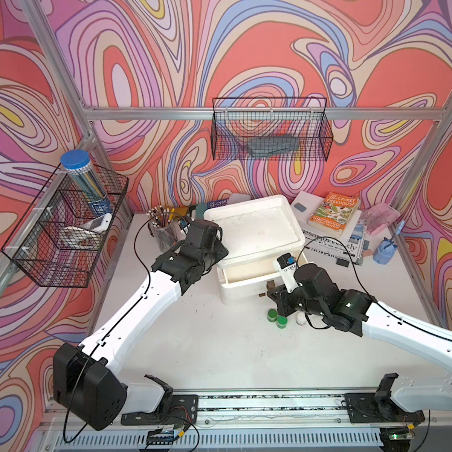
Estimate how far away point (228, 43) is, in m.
0.784
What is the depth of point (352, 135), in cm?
100.1
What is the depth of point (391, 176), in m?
1.134
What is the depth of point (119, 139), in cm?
98.7
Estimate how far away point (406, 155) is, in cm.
105.9
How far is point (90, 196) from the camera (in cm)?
77.2
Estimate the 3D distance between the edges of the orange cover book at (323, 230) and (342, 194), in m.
0.198
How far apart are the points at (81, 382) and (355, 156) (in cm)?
106.3
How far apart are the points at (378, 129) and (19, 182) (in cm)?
109.6
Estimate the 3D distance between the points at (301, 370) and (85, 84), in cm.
108.5
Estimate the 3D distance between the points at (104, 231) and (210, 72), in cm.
56.7
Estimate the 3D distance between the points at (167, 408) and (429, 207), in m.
1.071
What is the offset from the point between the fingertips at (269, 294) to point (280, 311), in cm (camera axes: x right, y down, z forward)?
1.9, 2.1, -9.9
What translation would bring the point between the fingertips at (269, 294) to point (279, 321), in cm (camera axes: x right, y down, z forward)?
4.0, 10.8, 10.5
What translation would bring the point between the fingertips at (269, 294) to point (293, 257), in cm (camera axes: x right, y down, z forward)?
5.3, -11.3, -10.2
